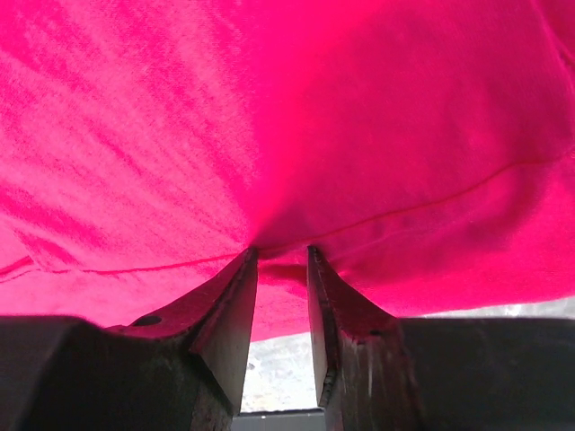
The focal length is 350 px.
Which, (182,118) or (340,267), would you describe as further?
(340,267)

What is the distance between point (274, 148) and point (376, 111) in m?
0.034

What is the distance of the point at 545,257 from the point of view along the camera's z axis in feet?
0.434

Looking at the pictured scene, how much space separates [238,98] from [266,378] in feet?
0.650

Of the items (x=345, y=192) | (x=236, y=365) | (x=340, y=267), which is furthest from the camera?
(x=340, y=267)

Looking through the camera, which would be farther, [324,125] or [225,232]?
[225,232]

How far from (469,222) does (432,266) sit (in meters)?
0.025

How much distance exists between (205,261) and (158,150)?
55 millimetres

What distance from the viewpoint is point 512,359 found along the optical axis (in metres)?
0.031

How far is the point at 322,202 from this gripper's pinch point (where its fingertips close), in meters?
0.034

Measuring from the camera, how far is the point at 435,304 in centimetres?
16.0

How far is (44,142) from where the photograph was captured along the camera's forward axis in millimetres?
125

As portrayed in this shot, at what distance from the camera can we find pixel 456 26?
3.47 inches

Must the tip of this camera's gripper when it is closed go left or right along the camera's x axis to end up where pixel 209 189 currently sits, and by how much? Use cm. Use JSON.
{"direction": "left", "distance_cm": 2.6}

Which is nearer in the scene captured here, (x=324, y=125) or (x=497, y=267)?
(x=324, y=125)

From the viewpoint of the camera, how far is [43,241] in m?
0.155

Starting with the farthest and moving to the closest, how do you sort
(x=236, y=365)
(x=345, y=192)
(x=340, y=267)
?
(x=340, y=267) → (x=345, y=192) → (x=236, y=365)

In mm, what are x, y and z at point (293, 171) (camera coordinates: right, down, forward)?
(0, -15, 120)

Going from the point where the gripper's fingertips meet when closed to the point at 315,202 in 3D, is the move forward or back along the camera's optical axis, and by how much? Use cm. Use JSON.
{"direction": "back", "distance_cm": 2.0}

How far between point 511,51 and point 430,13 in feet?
0.079

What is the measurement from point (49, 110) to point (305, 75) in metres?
0.088

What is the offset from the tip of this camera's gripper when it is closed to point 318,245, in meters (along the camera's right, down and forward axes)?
(0.015, -0.006, -0.008)

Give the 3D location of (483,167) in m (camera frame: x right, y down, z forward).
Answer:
(0.061, -0.015, 0.113)

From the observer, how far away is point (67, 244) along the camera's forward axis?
15.3 cm

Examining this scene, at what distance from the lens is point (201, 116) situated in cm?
11.2

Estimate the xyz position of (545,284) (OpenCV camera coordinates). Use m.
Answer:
(0.103, 0.029, 0.143)

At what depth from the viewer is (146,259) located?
0.514ft
